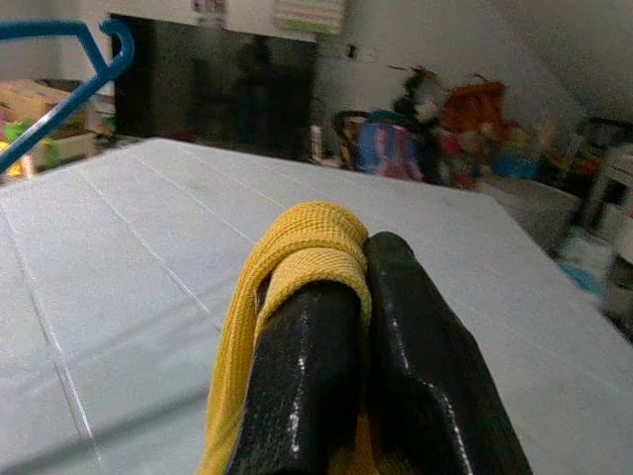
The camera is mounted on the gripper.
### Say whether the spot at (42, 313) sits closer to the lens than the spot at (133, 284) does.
yes

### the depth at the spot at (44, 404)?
about 24 cm

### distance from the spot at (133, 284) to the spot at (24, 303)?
about 8 cm

